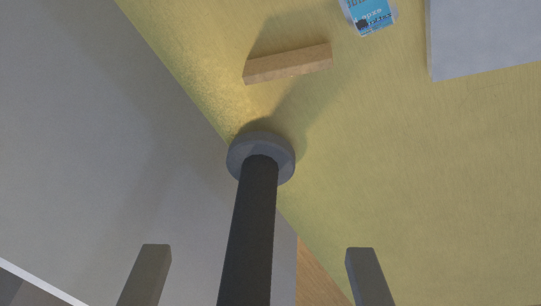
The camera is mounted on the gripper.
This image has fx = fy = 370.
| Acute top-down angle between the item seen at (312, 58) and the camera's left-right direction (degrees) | 16 deg |
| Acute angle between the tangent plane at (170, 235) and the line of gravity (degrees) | 0 deg |
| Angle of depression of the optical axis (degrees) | 45 deg |
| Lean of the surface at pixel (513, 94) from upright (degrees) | 90 deg |
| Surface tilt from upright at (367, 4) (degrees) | 84 deg |
